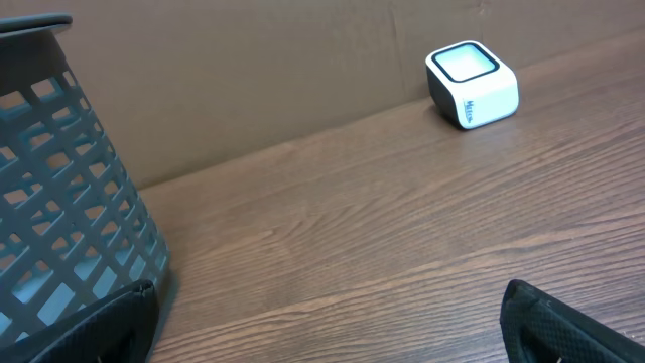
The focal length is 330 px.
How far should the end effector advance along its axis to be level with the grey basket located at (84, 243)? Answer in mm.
~134 mm

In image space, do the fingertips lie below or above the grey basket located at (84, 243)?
Below

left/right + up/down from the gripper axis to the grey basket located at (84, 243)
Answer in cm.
Left 18.7 cm, then down 8.1 cm

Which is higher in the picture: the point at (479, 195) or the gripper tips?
The point at (479, 195)

